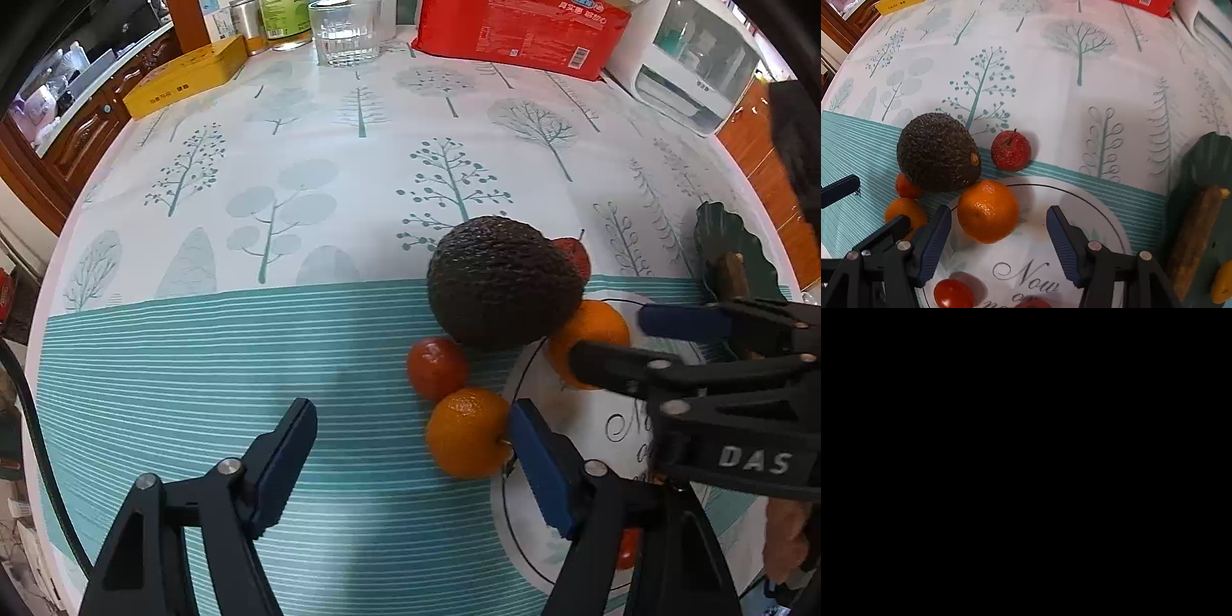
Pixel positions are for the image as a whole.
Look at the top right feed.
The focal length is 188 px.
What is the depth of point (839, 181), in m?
0.13
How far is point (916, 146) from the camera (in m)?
0.12
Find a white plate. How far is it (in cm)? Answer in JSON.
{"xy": [1090, 224], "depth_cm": 13.4}
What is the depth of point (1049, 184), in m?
0.15
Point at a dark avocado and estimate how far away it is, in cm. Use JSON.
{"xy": [938, 151], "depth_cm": 11.7}
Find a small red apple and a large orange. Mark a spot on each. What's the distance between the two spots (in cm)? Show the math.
Small red apple: at (1011, 151), depth: about 13.7 cm
Large orange: at (987, 210), depth: about 11.7 cm
Difference in the image plane: about 4.3 cm
Depth difference = 13.7 - 11.7 = 2.0 cm
Distance = sqrt(difference in the image plane^2 + depth difference^2) = sqrt(4.3^2 + 2.0^2) = 4.7 cm
